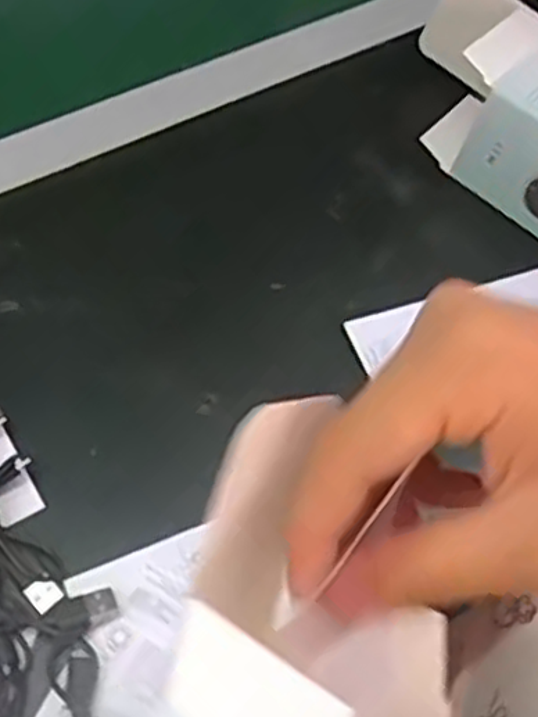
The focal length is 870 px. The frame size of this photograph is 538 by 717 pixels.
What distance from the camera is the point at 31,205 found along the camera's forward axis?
458mm

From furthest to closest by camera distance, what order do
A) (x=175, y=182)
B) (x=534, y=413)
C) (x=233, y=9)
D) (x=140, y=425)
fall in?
(x=233, y=9) > (x=175, y=182) > (x=140, y=425) > (x=534, y=413)

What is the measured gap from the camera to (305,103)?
0.490m

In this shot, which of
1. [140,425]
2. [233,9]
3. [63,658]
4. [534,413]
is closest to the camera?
[534,413]

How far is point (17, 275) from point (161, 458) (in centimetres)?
12.1

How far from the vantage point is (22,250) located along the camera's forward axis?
17.55 inches

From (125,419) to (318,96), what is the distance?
0.707ft

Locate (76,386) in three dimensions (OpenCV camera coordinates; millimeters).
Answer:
(-94, 13, 423)

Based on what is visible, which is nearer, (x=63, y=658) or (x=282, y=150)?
(x=63, y=658)

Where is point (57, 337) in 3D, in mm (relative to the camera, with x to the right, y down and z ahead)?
(-105, -11, 426)

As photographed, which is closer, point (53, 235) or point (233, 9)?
point (53, 235)

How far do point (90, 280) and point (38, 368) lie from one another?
0.181 feet

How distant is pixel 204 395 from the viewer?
1.379ft

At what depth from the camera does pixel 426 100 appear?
530 millimetres

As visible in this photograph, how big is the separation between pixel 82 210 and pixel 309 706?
0.340 meters

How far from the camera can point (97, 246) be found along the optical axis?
0.455 metres

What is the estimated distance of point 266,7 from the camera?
0.605m

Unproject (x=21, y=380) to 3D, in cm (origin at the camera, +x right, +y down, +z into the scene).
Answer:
(-12.2, 1.1, 42.2)

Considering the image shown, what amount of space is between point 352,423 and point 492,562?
0.047 m

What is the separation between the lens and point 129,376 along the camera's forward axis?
423 mm

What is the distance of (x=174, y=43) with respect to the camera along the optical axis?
0.607 m

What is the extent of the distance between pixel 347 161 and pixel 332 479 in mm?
329

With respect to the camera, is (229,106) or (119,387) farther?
(229,106)
